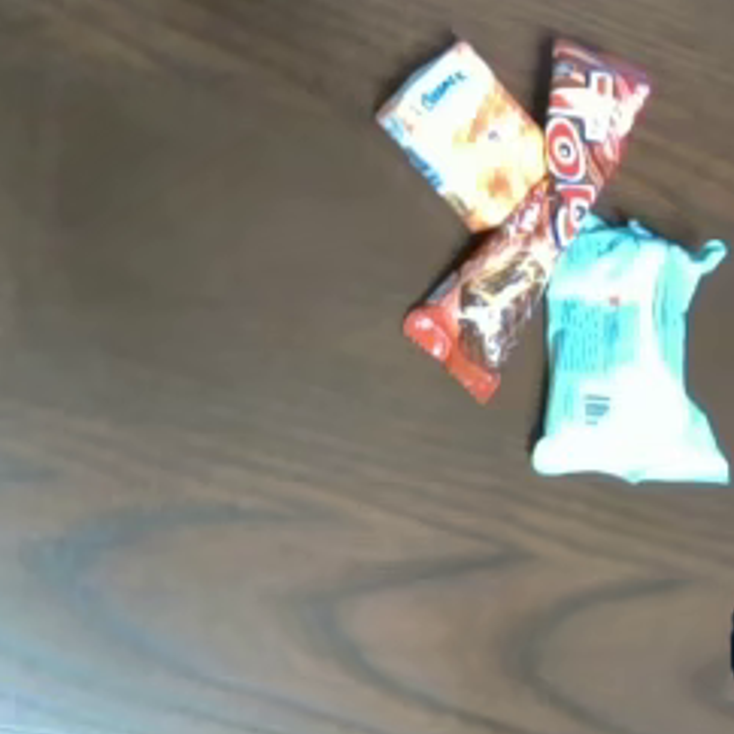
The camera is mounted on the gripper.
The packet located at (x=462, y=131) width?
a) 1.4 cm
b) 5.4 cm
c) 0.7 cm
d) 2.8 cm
b
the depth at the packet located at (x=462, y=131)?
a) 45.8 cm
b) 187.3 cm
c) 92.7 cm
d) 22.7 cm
a
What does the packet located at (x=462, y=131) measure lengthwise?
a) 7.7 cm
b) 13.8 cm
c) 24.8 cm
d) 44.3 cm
a
